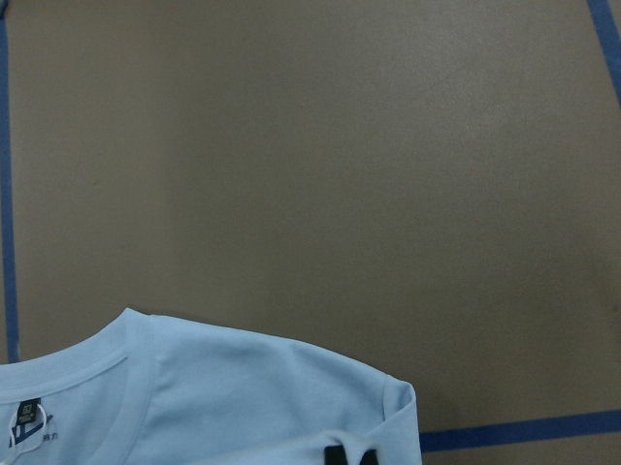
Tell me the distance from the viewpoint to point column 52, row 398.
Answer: 28.7 cm.
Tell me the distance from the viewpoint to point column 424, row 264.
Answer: 24.9 cm.
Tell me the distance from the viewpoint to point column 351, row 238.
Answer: 26.1 cm.
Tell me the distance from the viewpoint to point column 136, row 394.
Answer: 27.5 cm.
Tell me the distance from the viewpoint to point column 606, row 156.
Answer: 23.6 cm.
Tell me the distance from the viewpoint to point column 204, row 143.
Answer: 29.3 cm.
